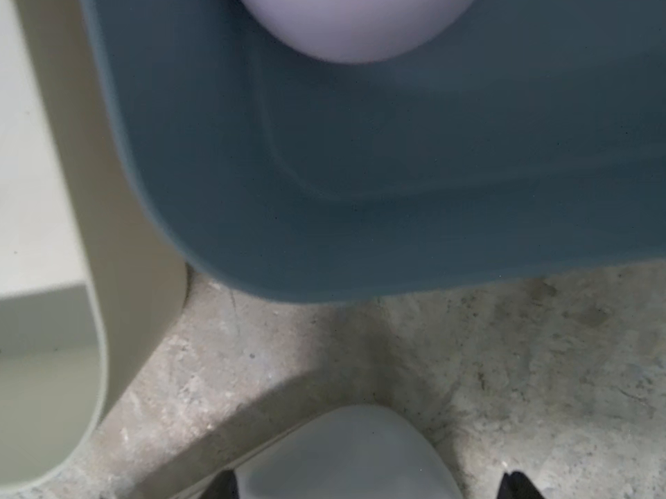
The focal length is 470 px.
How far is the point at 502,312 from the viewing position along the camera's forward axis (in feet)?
0.360

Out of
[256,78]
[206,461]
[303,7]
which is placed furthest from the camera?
[206,461]

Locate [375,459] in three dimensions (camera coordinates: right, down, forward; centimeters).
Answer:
(1.0, 4.4, 10.7)

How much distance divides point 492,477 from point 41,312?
0.123 metres

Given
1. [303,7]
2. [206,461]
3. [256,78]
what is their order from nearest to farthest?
[303,7], [256,78], [206,461]

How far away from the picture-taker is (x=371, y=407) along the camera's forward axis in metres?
0.116

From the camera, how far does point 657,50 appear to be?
9.3 cm

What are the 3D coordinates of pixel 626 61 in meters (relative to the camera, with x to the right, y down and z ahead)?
(0.062, -0.037, 0.095)

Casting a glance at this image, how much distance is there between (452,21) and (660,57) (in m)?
0.044

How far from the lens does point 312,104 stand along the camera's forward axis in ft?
0.351

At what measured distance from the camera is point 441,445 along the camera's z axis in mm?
119

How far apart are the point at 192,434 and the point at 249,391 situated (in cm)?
2.0

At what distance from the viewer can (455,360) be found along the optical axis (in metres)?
0.114

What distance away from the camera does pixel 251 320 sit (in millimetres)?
119

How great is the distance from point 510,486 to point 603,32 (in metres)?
0.090

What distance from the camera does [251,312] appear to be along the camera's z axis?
11.9 centimetres

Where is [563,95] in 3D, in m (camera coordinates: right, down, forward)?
(0.050, -0.031, 0.098)

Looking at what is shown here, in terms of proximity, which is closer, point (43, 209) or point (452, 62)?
point (452, 62)

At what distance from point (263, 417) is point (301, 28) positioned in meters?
0.089

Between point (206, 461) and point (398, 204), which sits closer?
point (398, 204)

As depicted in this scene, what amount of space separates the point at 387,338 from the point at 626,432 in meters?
0.062

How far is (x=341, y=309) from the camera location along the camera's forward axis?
0.115 meters

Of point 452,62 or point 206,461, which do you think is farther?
point 206,461
